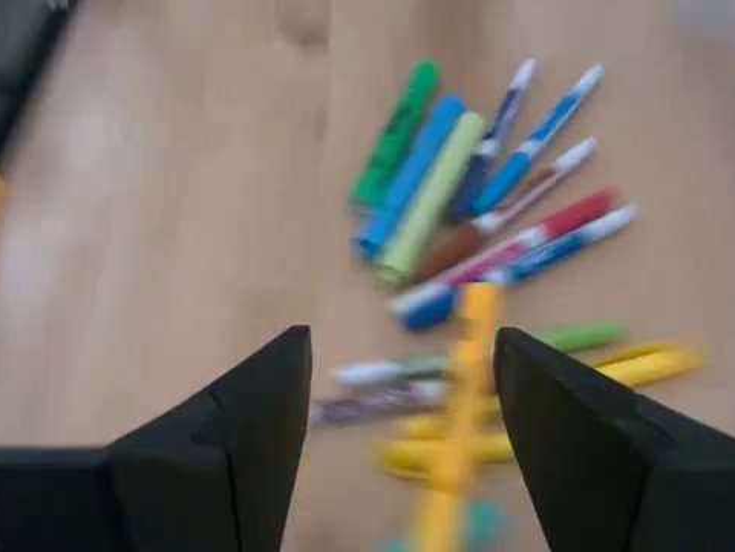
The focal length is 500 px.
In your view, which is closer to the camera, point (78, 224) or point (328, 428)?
point (328, 428)

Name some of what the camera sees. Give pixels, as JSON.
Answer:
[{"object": "orange-yellow marker", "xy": [472, 382]}]

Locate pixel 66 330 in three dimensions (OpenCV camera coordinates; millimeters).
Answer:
(-176, 32, 286)

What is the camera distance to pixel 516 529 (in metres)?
0.206

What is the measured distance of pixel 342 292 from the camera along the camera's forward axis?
0.272 metres

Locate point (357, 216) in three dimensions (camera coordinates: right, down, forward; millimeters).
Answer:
(-6, -35, 295)

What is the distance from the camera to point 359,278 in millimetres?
275

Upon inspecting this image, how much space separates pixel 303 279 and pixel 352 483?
11.1 centimetres

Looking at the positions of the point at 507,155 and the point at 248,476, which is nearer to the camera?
the point at 248,476

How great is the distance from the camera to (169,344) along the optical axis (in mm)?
272

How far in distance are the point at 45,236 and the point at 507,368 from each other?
1.084 ft

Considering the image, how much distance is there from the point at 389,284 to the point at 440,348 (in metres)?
0.045

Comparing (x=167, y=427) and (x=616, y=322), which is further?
(x=616, y=322)

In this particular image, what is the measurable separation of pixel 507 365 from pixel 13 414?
0.917 feet

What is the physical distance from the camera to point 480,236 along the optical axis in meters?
0.273

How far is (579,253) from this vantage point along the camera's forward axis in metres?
0.266

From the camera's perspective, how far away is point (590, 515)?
73 millimetres

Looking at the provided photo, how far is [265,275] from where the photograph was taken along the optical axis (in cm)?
28.5
